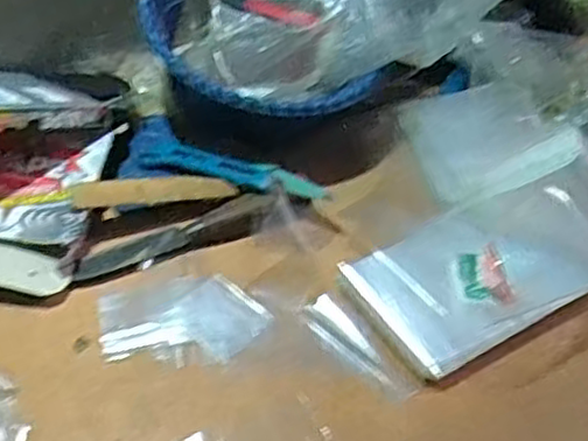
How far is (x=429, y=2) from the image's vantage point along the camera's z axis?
73.2cm

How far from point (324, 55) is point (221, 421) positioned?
368 millimetres

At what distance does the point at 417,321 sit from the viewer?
62.0cm

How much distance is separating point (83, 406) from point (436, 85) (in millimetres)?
510

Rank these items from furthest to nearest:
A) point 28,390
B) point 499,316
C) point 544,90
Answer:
1. point 544,90
2. point 499,316
3. point 28,390

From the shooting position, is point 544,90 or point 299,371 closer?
point 299,371

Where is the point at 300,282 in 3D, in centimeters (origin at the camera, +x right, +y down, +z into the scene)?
(0.5, 5.4, 65.2)

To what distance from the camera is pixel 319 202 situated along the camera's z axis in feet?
2.439

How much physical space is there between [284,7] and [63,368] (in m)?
0.426

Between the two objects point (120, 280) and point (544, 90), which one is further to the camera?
point (544, 90)

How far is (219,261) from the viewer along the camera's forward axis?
2.176 feet

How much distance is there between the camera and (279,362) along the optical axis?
603mm

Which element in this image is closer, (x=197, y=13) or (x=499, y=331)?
(x=499, y=331)

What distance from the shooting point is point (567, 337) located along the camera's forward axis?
25.28 inches

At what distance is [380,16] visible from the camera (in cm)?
72.6

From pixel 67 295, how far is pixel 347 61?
1.109 ft

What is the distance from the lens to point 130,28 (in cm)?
75.3

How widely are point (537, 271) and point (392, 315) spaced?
0.138 metres

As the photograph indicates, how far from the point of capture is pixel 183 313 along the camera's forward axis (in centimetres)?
62.1

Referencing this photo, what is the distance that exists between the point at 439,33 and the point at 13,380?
19.05 inches

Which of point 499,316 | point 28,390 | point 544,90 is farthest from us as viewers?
point 544,90

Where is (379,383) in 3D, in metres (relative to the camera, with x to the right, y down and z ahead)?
(0.067, 0.129, 0.596)

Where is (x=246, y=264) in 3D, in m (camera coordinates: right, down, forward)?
(-0.042, 0.039, 0.667)
